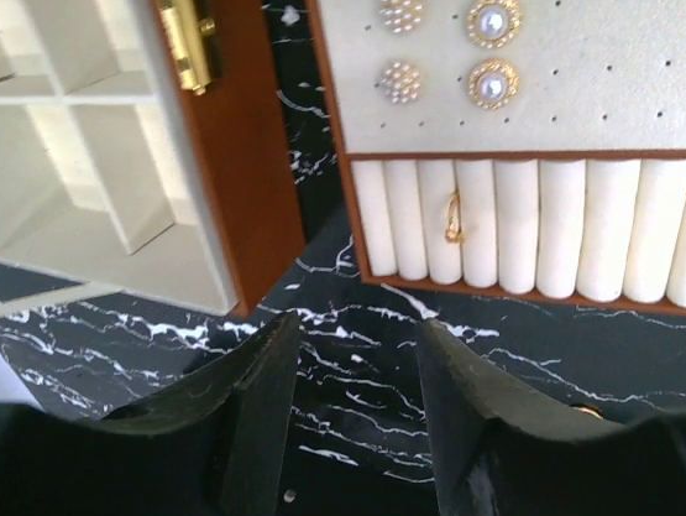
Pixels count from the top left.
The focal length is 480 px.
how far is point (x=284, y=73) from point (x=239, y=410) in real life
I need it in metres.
My estimate is 0.157 metres.

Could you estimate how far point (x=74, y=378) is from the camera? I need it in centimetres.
Around 49.2 centimetres.

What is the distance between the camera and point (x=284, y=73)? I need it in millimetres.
It's roughly 204 millimetres from the lens.

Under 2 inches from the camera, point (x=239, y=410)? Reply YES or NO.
NO

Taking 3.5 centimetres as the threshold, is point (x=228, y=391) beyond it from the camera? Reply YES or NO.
YES

